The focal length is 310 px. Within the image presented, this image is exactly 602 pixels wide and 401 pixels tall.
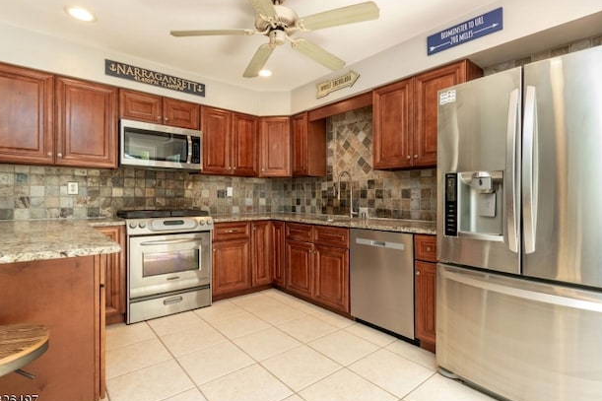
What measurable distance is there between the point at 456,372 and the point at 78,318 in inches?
83.5

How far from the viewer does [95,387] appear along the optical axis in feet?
4.98

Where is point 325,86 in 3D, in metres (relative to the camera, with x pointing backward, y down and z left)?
(-3.48, -1.30, -0.28)

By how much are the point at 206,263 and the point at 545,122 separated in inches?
118

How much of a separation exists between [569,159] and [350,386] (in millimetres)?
1688

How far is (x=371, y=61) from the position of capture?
9.77 feet

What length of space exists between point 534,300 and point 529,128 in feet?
2.87

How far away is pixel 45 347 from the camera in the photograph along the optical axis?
1115 mm

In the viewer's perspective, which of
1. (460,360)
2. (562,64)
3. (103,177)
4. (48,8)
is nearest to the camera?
(562,64)

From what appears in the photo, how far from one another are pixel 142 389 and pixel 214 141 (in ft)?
8.43

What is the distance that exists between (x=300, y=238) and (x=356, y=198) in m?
0.83

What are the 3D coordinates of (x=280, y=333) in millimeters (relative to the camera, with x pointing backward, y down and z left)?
(-2577, 1115, 175)

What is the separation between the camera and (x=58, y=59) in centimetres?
269

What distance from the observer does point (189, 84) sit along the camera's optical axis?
3422 millimetres

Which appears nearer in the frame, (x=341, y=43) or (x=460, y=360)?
(x=460, y=360)

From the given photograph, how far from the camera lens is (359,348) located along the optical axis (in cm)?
234

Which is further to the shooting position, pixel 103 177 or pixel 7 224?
pixel 103 177

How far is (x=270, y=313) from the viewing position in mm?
3016

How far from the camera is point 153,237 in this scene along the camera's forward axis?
2.90 meters

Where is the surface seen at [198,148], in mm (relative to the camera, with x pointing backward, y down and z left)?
(-3407, -584, 1143)

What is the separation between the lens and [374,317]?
2.63 m

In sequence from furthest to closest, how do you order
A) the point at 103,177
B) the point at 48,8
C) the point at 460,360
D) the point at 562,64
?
1. the point at 103,177
2. the point at 48,8
3. the point at 460,360
4. the point at 562,64

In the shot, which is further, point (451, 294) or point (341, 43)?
point (341, 43)
